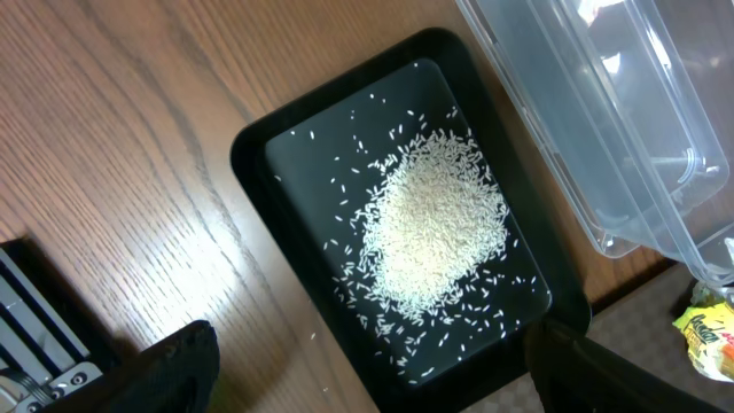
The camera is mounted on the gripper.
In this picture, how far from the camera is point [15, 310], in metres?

0.275 metres

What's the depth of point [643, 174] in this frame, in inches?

8.9 inches

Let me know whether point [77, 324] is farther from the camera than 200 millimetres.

yes

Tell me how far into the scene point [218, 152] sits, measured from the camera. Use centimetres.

29.5 centimetres

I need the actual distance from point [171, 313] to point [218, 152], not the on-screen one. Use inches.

5.5 inches

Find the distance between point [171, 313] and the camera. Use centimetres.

30.6 centimetres

